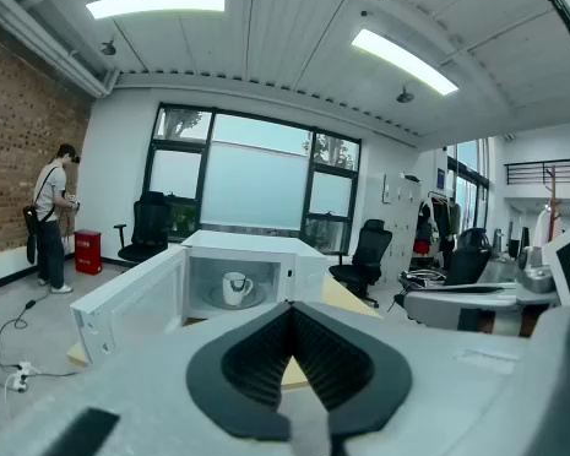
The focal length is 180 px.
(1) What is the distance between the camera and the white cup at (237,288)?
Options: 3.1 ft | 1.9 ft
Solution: 1.9 ft
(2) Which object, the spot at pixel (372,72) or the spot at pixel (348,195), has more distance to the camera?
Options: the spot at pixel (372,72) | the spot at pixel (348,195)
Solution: the spot at pixel (348,195)
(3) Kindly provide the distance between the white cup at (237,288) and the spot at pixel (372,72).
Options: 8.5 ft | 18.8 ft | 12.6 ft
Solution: 8.5 ft
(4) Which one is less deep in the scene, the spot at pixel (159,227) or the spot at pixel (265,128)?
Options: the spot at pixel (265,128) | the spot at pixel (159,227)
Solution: the spot at pixel (159,227)
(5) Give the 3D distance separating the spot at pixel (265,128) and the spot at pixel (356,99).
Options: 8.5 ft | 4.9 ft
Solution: 4.9 ft
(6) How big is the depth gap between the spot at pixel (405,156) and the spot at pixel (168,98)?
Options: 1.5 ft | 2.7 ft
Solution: 2.7 ft
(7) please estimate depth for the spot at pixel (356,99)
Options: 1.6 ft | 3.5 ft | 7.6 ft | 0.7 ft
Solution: 7.6 ft
